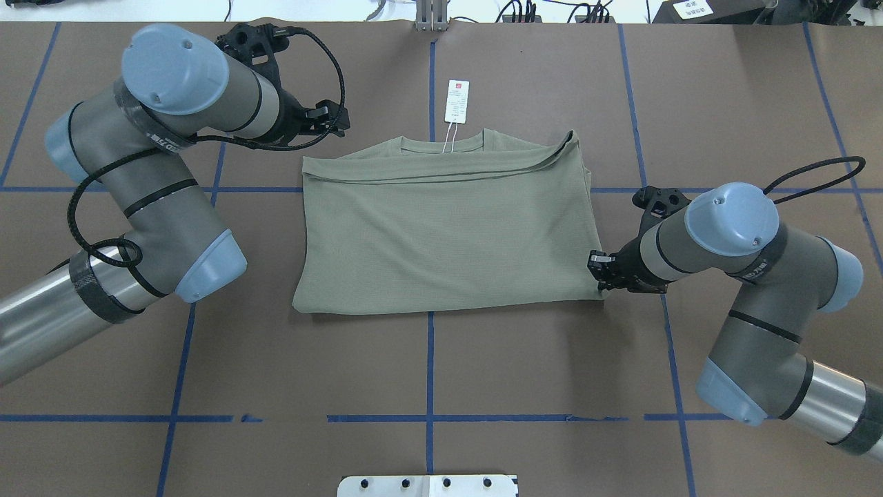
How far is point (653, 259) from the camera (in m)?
0.60
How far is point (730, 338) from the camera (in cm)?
54.1
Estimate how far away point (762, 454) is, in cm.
74.4
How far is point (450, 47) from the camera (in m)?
1.02
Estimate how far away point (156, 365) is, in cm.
78.4
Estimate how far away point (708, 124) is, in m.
0.95
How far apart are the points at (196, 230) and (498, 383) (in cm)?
50.9
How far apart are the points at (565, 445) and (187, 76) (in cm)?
69.4
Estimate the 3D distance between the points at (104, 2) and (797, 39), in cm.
161.7
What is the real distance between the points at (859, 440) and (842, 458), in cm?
35.3
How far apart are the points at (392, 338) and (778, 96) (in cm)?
91.1
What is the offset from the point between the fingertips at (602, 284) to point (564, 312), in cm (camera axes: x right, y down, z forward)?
-6.1, 4.9, 1.2
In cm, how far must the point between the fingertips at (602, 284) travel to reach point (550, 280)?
8.5
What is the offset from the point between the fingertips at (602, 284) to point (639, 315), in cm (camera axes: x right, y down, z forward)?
6.6, 5.4, 1.1
